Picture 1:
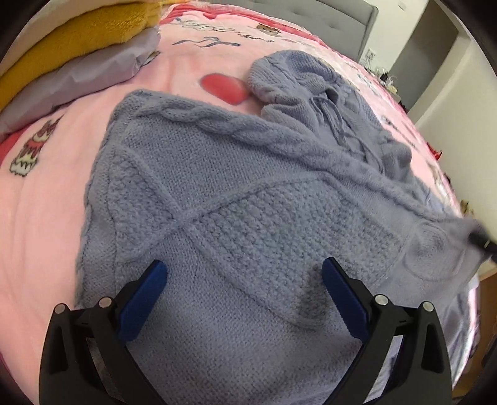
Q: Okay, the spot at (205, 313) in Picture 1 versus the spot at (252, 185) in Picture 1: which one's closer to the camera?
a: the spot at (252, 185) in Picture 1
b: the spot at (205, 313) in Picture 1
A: b
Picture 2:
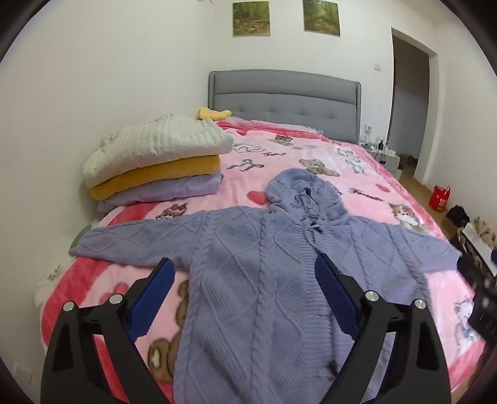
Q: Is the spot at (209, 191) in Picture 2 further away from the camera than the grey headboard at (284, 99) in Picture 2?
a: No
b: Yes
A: a
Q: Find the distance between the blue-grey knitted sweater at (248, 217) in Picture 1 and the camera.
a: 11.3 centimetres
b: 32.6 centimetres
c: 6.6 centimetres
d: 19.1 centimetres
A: a
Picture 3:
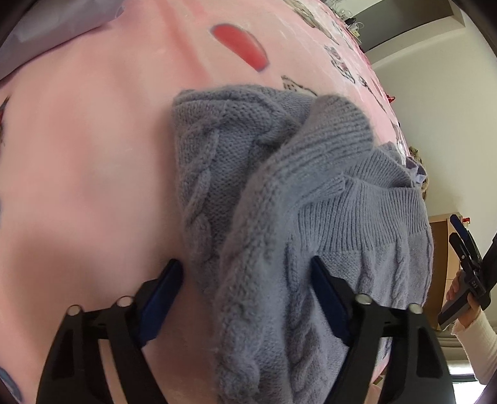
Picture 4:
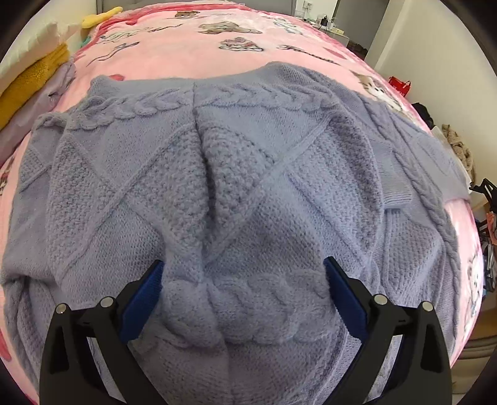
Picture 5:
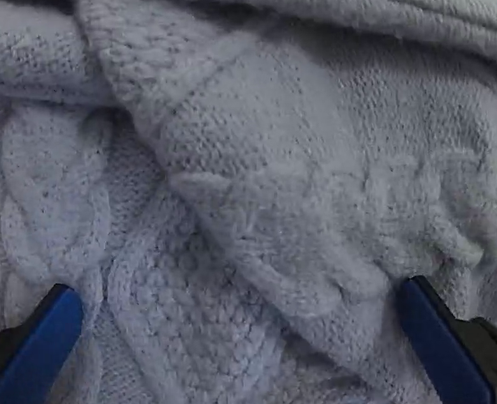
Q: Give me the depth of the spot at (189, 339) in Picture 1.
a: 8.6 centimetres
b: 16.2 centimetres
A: a
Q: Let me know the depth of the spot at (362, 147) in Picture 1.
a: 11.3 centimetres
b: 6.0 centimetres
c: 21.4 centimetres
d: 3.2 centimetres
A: c
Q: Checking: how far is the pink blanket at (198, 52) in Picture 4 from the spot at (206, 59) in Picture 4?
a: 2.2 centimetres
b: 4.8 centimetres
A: b
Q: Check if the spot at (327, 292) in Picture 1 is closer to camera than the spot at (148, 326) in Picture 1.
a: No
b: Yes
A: a
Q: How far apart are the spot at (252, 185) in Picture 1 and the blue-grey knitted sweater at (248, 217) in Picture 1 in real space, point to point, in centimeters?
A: 2.0 centimetres
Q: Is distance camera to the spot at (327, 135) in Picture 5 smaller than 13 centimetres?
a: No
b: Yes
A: b
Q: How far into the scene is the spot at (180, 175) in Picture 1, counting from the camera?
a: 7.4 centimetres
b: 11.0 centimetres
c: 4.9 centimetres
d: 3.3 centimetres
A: b
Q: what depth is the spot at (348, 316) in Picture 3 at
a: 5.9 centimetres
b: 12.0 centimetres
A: a
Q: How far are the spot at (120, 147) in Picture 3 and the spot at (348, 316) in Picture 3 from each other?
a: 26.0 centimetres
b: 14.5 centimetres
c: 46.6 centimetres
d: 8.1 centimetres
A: b
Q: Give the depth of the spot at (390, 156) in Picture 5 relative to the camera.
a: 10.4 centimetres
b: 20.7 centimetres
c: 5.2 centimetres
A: a
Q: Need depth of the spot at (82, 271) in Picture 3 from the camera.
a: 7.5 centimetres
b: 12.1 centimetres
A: a
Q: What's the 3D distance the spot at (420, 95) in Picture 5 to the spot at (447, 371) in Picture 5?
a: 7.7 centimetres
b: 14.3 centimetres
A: a
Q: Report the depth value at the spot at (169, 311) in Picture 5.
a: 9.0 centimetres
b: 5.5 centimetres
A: a
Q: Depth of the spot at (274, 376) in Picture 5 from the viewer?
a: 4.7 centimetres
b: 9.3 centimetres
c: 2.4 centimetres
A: b
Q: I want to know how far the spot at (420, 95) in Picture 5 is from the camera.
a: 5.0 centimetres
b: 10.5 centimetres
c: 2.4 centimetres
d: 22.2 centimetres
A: b
